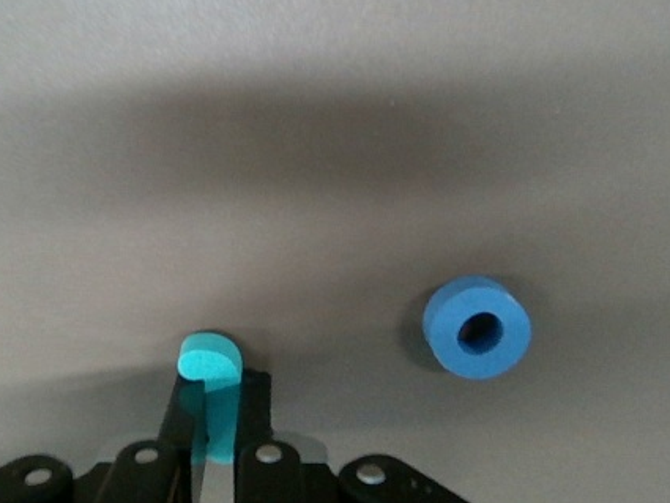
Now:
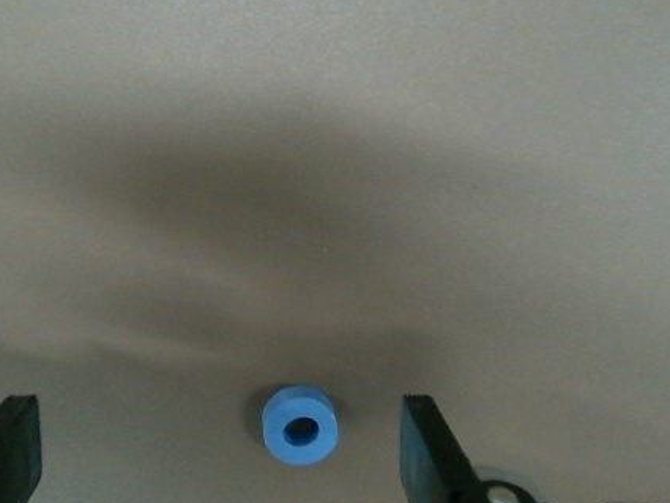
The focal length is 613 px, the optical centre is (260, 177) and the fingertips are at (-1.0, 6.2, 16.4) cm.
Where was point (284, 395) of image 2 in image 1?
[439, 300]
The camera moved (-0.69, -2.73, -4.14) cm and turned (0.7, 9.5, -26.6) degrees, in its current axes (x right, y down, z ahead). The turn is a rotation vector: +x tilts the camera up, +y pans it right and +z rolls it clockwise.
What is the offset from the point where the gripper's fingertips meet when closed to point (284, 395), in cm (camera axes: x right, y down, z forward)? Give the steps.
Same point in image 1: (439, 300)
Lens distortion: small
Without the rotation = (439, 300) rotated by (-0.7, -9.5, 26.6) degrees = (264, 347)
Shift in y = 347 - 395 = -48 px
Pixels from centre = 347 - 177 = 170 px
Depth = (focal length × move down - pixels from centre × move ahead) / shift = (613 × (-2.73) - 170 × (-4.14)) / (-48) = (-1673.49 - (-703.8)) / (-48) = -969.69 / (-48) = 20.2 cm
Right of the camera = (x - centre x) × depth / focal length = (284 - 260) × 20.2 / 613 = 0.8 cm
Down from the camera = (y - centre y) × depth / focal length = (395 - 177) × 20.2 / 613 = 7.2 cm
Offset = (right, down, depth) - fingertips = (0.8, 7.2, 20.2) - (-1.0, 6.2, 16.4) = (1.8, 1.0, 3.8) cm
If I closed now, would that point be between the fingertips? no
